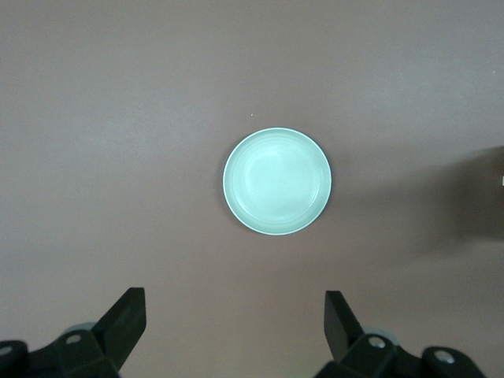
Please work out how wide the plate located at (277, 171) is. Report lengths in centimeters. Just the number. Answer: 18.6
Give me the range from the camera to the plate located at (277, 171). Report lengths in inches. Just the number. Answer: 21.2
